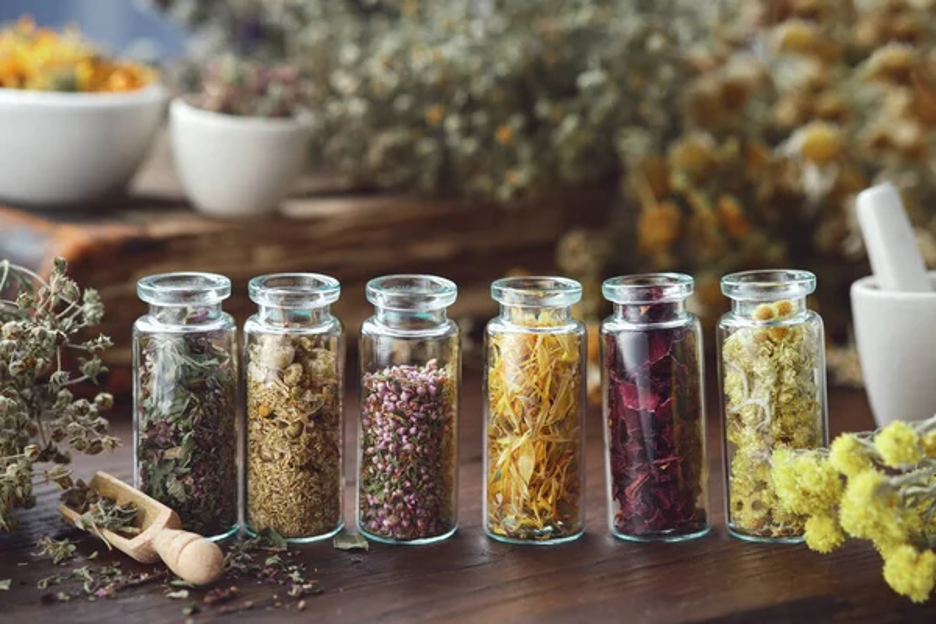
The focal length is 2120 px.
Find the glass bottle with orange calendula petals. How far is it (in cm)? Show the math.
Location: (534, 412)
Edge pixels: (534, 543), (537, 278)
Span in the image = √((537 - 534)² + (543 - 278)²) = 265 px
Real span ≈ 6.7 cm
Depth = focal length · real span / span in the image = 2120 · 6.7 / 265 = 53.6 cm
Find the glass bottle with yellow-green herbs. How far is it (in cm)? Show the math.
Location: (768, 392)
Edge pixels: (762, 538), (774, 270)
Span in the image = √((774 - 762)² + (538 - 270)²) = 268 px
Real span ≈ 6.8 cm
Depth = focal length · real span / span in the image = 2120 · 6.8 / 268 = 53.8 cm
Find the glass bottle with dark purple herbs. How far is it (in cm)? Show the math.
Location: (654, 411)
Edge pixels: (648, 276), (660, 538)
Span in the image = √((660 - 648)² + (538 - 276)²) = 262 px
Real span ≈ 6.6 cm
Depth = focal length · real span / span in the image = 2120 · 6.6 / 262 = 53.4 cm
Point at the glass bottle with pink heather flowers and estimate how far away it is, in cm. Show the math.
Location: (407, 412)
Edge pixels: (407, 543), (411, 275)
Span in the image = √((411 - 407)² + (543 - 275)²) = 268 px
Real span ≈ 6.8 cm
Depth = focal length · real span / span in the image = 2120 · 6.8 / 268 = 53.8 cm
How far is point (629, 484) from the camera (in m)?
0.538
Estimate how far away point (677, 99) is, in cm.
74.2
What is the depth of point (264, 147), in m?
0.697
